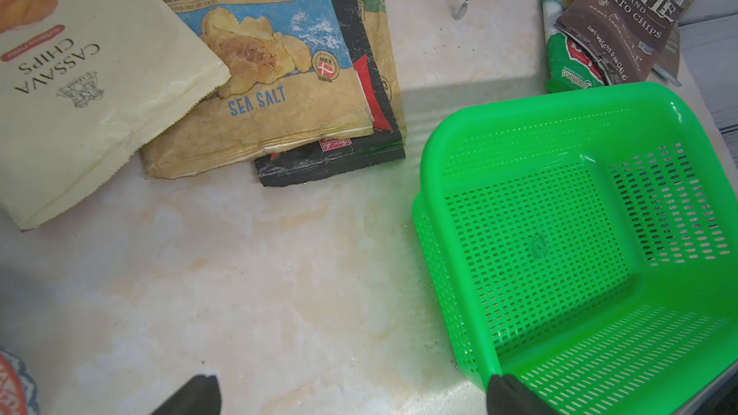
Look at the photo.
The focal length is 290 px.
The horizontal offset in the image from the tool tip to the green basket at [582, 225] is 0.30 m to the right.
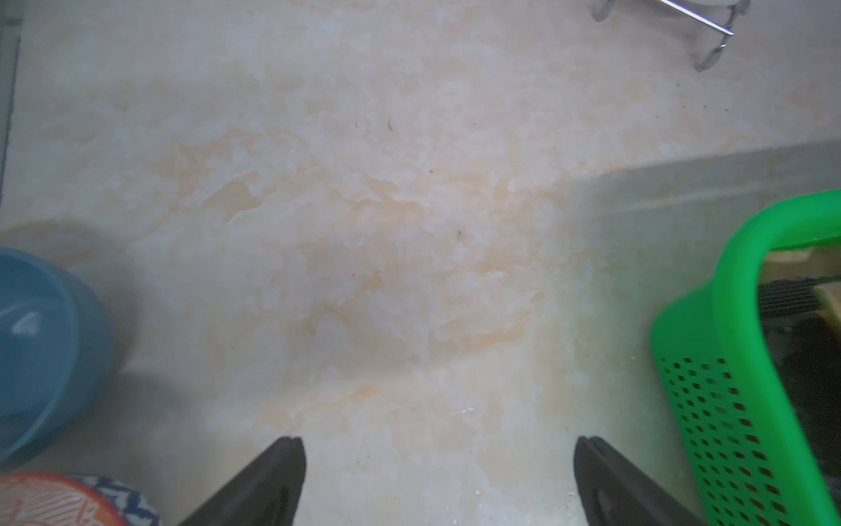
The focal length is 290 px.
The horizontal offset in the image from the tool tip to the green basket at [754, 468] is 0.16 m to the right.
